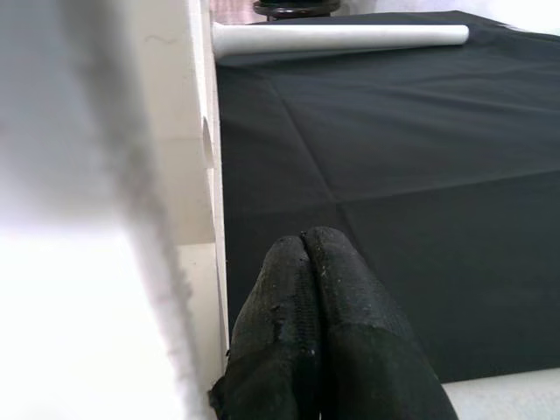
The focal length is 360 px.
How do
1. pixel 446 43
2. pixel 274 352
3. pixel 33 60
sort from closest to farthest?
pixel 274 352 → pixel 33 60 → pixel 446 43

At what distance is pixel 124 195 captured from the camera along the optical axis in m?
0.07

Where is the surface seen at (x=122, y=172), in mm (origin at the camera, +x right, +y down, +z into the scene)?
(-34, -8, 76)

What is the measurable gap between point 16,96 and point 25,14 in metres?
0.02

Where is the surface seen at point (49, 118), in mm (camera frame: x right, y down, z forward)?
(-56, -22, 86)

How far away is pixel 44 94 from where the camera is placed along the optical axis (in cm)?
8.4

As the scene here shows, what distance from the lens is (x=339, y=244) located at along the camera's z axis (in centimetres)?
7.7

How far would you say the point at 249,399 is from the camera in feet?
0.19

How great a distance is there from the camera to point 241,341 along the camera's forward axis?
0.205ft

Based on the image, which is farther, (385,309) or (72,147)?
(72,147)

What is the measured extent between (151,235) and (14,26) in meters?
0.05

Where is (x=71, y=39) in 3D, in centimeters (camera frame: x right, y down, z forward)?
(-4.8, -3.9, 8.1)

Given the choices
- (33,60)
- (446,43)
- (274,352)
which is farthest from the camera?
(446,43)

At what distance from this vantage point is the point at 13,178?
0.09m

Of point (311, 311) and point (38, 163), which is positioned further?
point (38, 163)

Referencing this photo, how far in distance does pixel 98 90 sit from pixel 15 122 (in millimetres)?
20

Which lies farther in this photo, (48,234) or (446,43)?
(446,43)

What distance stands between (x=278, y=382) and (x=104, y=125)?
2.99 inches

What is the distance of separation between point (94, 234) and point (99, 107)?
0.04 metres

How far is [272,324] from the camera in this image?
2.42 inches

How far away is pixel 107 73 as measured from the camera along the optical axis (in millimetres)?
87

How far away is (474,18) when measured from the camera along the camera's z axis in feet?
3.13
